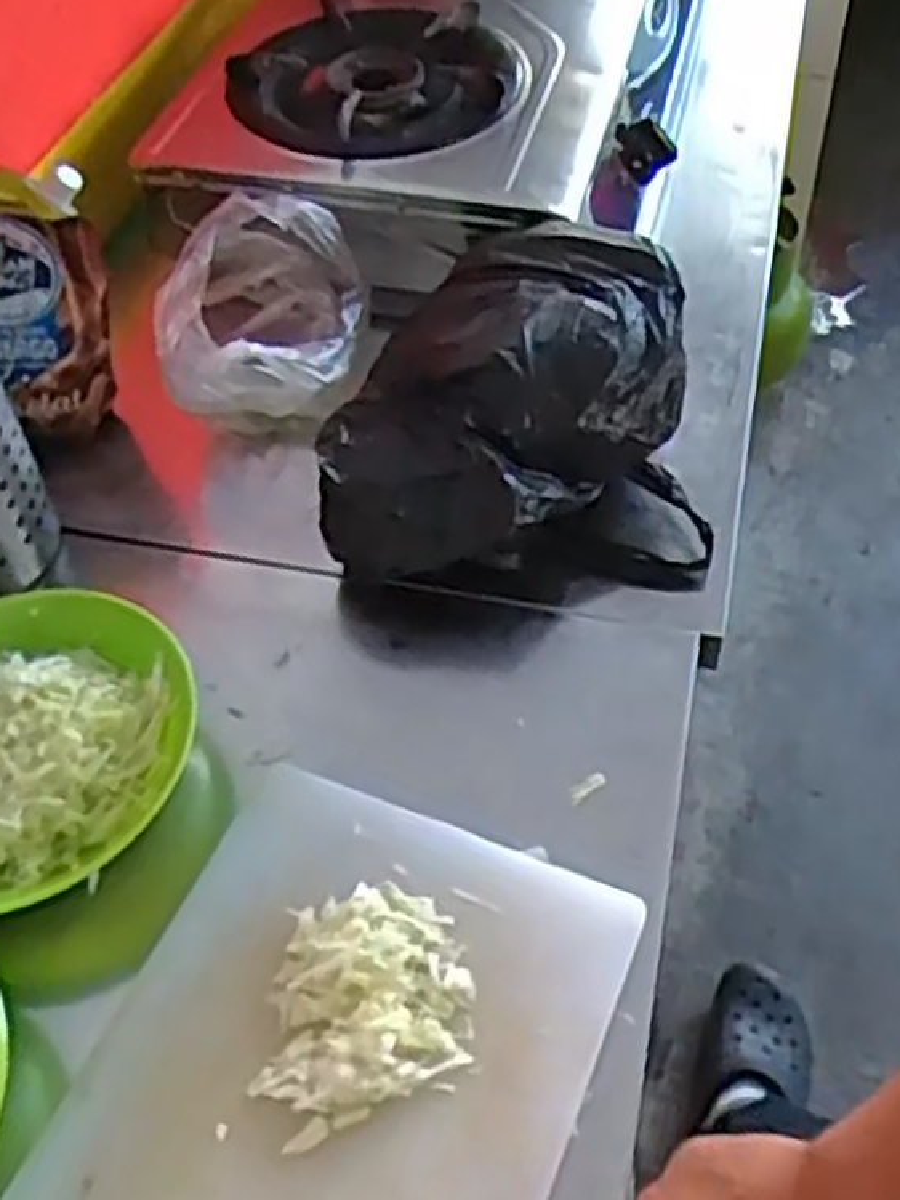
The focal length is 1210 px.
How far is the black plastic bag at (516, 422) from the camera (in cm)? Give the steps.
Opposite edges: (319, 525), (711, 527)
Physical size ≈ 24.4 cm
Size in the image = √((711 − 319)² + (527 − 525)²) = 392 px
Depth = focal length × physical size ÷ size in the image = 1210 × 24.4 ÷ 392 = 75.3 cm
